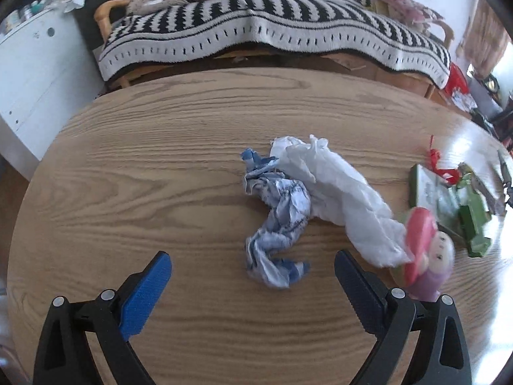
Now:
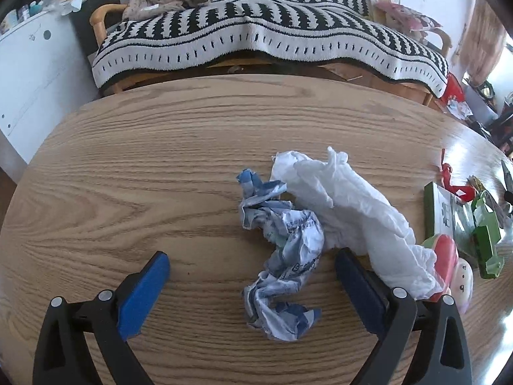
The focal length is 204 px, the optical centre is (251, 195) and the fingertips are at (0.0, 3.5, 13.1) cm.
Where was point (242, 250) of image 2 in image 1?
[245, 215]
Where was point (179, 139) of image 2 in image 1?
[191, 126]
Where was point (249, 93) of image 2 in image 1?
[251, 86]
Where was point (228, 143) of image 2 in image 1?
[234, 129]
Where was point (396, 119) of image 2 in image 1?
[387, 108]
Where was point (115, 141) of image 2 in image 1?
[133, 129]
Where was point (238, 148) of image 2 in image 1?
[243, 133]
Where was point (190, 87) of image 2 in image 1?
[197, 81]
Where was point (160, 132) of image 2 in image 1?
[173, 121]
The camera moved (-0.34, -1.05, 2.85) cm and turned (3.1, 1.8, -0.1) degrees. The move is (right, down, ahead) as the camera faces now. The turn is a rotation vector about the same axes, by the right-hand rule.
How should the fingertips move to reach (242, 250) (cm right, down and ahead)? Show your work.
Match in image 1: (245, 215)
Lens distortion: too large to triangulate
Estimated depth ≈ 12.3 cm
Right of the camera = (x - centre x) * depth / focal length = (242 - 251) * 12.3 / 204 = -0.5 cm
Down from the camera = (y - centre y) * depth / focal length = (250 - 195) * 12.3 / 204 = 3.3 cm
From the fingertips = (right, down, depth) - fingertips = (-0.5, 3.3, 12.3) - (0.0, 3.5, 13.1) = (-0.5, -0.2, -0.8) cm
Between the fingers? yes
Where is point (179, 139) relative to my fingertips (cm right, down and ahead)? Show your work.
Match in image 1: (191, 126)
Lens distortion: small
With the camera's turn undone = (191, 126) rotated by (-3.1, -1.8, 0.1) degrees = (185, 137)
Disparity in x = 185 - 179 = 6 px, too small to triangulate
Estimated depth ≈ 17.3 cm
Right of the camera ≈ -6.5 cm
Down from the camera ≈ -5.2 cm
From the fingertips = (right, down, depth) - fingertips = (-6.5, -5.2, 17.3) - (0.0, 3.5, 13.1) = (-6.5, -8.7, 4.2) cm
Between the fingers? no
